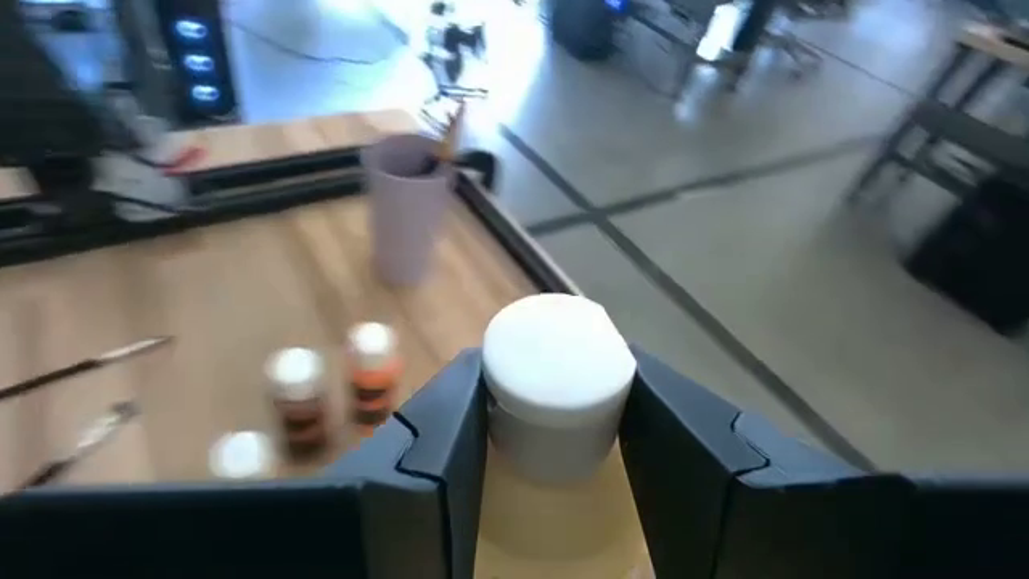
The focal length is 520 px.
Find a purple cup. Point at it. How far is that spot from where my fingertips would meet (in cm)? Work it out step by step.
Where the fingertips would meet: at (562, 373), depth ≈ 10.9 cm
Purple cup: at (402, 203), depth ≈ 44.5 cm
Forward = object depth - fingertip depth = 44.5 - 10.9 = 33.6 cm
Right of the fingertips ≈ -10.3 cm
Down from the fingertips ≈ -8.7 cm
Distance = sqrt(forward^2 + right^2 + down^2) = sqrt(33.6^2 + (-10.3)^2 + (-8.7)^2) = 36.2 cm
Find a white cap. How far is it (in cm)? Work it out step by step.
Pixel: (553, 373)
Edge pixels: (550, 292), (574, 479)
Apparent size = sqrt((574 - 550)^2 + (479 - 292)^2) = 189 px
Actual size ≈ 3.5 cm
Distance from the camera = focal length * actual size / apparent size = 520 * 3.5 / 189 = 9.6 cm
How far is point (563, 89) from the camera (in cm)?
297.2
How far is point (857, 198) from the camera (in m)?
2.631
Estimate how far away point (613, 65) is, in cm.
336.7
